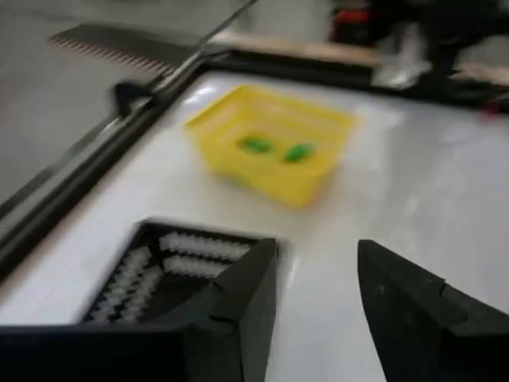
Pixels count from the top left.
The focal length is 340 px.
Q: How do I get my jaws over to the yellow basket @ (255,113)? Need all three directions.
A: left 2.0 inches, up 0.2 inches, forward 13.0 inches
